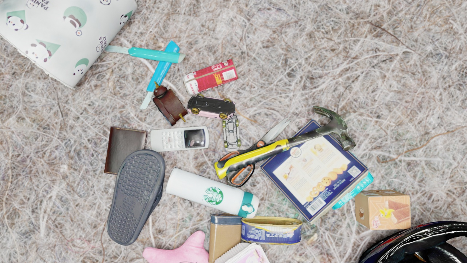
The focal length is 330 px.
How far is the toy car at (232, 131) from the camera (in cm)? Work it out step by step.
Edges: (229, 117), (233, 151)
Physical size: about 8.7 cm
Size in pixels = sqrt((233 - 229)^2 + (151 - 117)^2) = 34 px
Depth = focal length * physical size / size in pixels = 330 * 8.7 / 34 = 84.4 cm
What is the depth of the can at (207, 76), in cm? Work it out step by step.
Edges: (185, 86), (235, 67)
Physical size: about 13.5 cm
Size in pixels = sqrt((235 - 185)^2 + (86 - 67)^2) = 53 px
Depth = focal length * physical size / size in pixels = 330 * 13.5 / 53 = 84.1 cm
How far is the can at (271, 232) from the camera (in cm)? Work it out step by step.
Edges: (241, 229), (301, 231)
Physical size: about 14.6 cm
Size in pixels = sqrt((301 - 241)^2 + (231 - 229)^2) = 60 px
Depth = focal length * physical size / size in pixels = 330 * 14.6 / 60 = 80.3 cm
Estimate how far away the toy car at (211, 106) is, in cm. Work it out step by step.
Edges: (187, 102), (235, 111)
Physical size: about 12.0 cm
Size in pixels = sqrt((235 - 187)^2 + (111 - 102)^2) = 49 px
Depth = focal length * physical size / size in pixels = 330 * 12.0 / 49 = 80.8 cm
